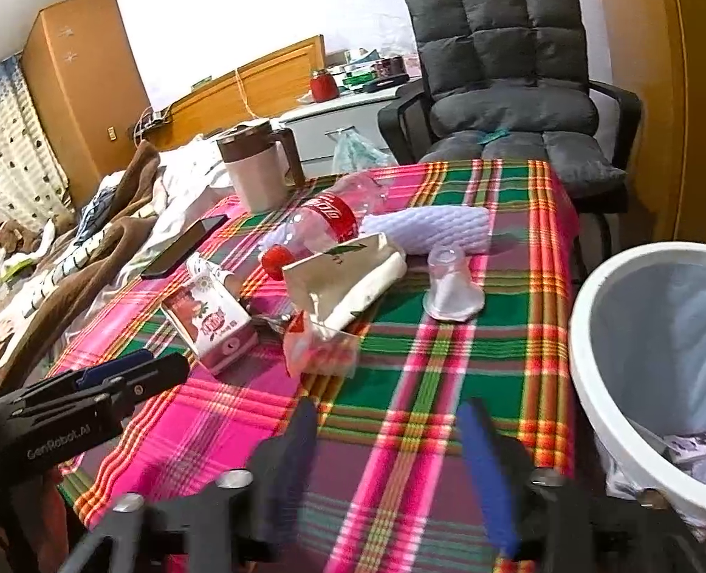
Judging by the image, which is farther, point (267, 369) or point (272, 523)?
point (267, 369)

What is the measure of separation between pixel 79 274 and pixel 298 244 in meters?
0.75

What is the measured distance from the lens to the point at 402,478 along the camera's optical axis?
0.17m

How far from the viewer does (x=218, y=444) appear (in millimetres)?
221

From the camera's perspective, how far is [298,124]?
1.08 meters

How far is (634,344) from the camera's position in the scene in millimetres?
253

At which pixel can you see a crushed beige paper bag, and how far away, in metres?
[346, 277], 0.298 metres

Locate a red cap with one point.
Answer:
[277,262]

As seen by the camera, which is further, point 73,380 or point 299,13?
point 299,13

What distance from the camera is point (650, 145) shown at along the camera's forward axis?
50.3 centimetres

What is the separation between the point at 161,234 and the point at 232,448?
0.82 m

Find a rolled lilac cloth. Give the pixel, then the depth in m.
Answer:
(431, 228), 0.310 m

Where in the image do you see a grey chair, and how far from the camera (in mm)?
(510,94), 746 mm

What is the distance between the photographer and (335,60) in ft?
4.30

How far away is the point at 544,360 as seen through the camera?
0.20 meters

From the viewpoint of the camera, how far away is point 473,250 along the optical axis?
30.3 centimetres

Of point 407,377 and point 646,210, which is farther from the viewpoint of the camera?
point 646,210

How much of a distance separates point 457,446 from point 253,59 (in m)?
1.82

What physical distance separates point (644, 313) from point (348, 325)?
25.2 centimetres

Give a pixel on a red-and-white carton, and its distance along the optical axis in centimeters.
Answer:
[212,328], 26.6 centimeters

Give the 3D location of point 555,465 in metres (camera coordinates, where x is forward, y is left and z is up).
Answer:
(0.146, -0.097, -0.086)

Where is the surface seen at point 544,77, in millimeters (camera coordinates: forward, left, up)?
(712, -442, 516)
